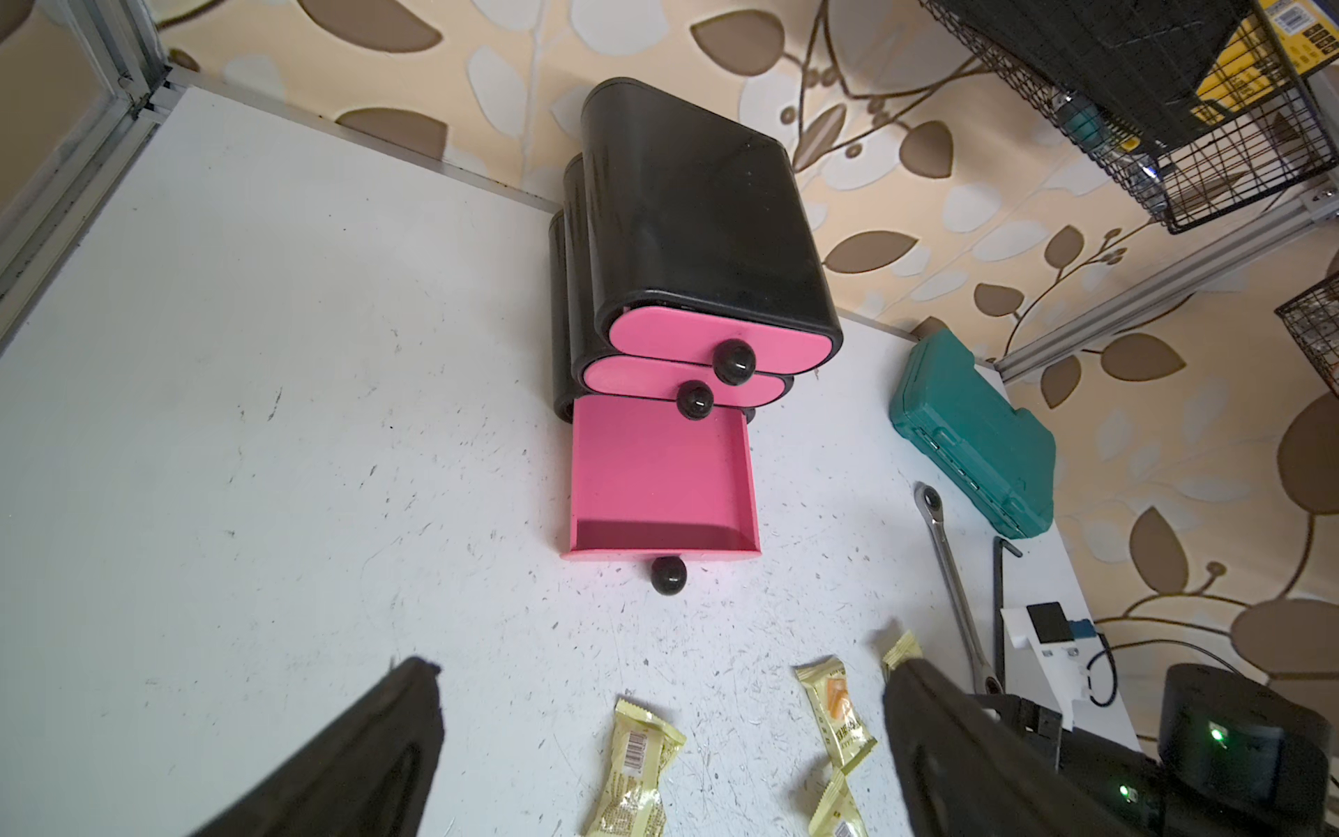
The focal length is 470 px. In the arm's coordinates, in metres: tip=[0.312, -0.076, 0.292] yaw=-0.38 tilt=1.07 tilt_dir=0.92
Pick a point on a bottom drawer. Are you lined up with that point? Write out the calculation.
Bottom drawer: at (662, 472)
Where the gripper would land if lowered vertically: (484, 702)
Gap right in the picture ≈ 0.123 m
Gap up in the picture ≈ 0.173 m
Picture right, in the arm's axes = (cos(yaw), sin(yaw)) = (cos(-0.38), sin(-0.38)) = (0.929, -0.371)
Picture up, in the arm's axes = (-sin(yaw), cos(yaw)) = (0.371, 0.929)
Move = gap right × picture right + gap up × picture up = 0.123 × (0.929, -0.371) + 0.173 × (0.371, 0.929) = (0.178, 0.115) m
Goal = tip + move = (0.312, -0.076) + (0.178, 0.115) = (0.490, 0.039) m
Distance to move = √(0.178² + 0.115²) = 0.212 m
Lined up (within 0.02 m)? 0.212 ≥ 0.02, so no
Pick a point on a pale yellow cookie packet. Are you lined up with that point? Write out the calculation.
Pale yellow cookie packet: at (848, 739)
Where the gripper would land if lowered vertically: (484, 702)
Gap right in the picture ≈ 0.312 m
Gap up in the picture ≈ -0.026 m
Picture right, in the arm's axes = (cos(yaw), sin(yaw)) = (cos(-0.38), sin(-0.38)) = (0.929, -0.371)
Picture up, in the arm's axes = (-sin(yaw), cos(yaw)) = (0.371, 0.929)
Move = gap right × picture right + gap up × picture up = 0.312 × (0.929, -0.371) + (-0.026) × (0.371, 0.929) = (0.280, -0.140) m
Goal = tip + move = (0.312, -0.076) + (0.280, -0.140) = (0.592, -0.216) m
Distance to move = √(0.280² + (-0.140)²) = 0.313 m
Lined up (within 0.02 m)? 0.313 ≥ 0.02, so no
